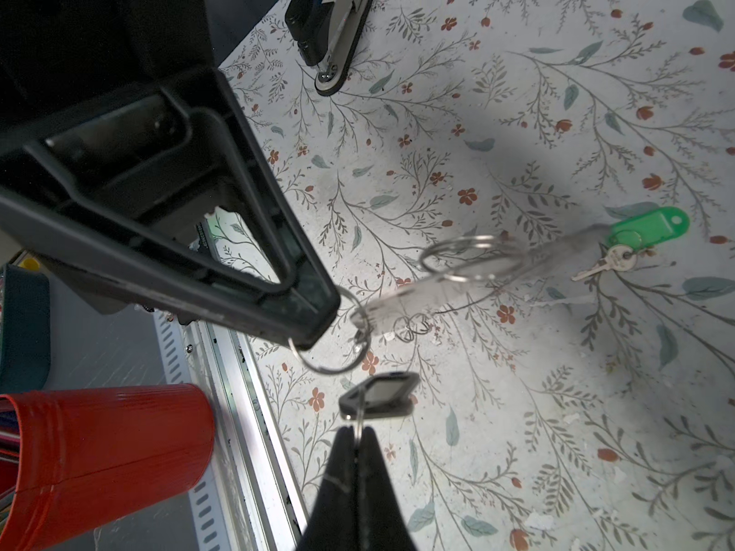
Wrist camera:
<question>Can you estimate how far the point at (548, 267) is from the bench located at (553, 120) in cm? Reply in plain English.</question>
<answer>I get 12.5 cm.</answer>
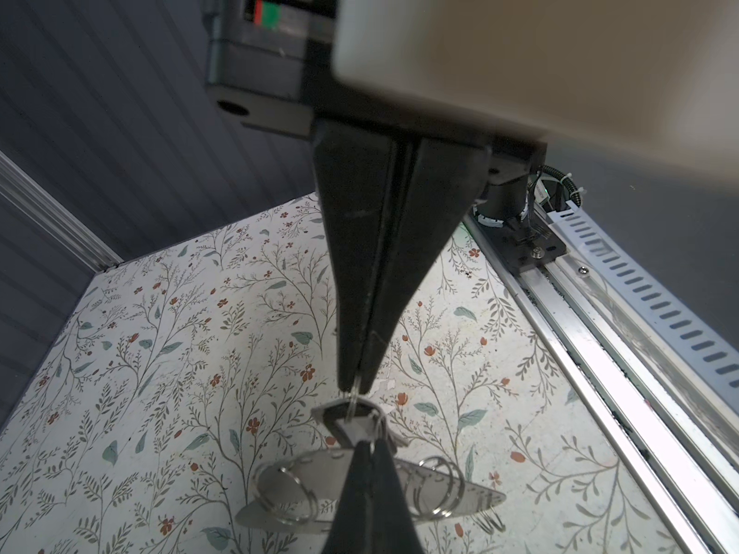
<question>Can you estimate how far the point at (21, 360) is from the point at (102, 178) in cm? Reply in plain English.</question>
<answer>I get 32.7 cm.</answer>
